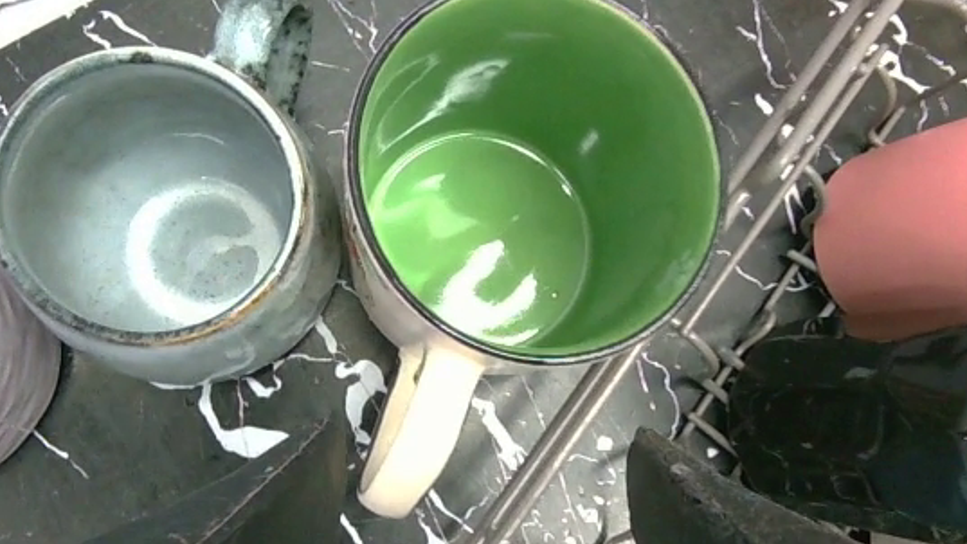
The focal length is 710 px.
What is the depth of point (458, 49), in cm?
19.9
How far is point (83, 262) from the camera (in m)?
0.202
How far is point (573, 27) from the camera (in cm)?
19.6
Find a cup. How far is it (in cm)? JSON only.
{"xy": [162, 215], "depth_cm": 24.1}
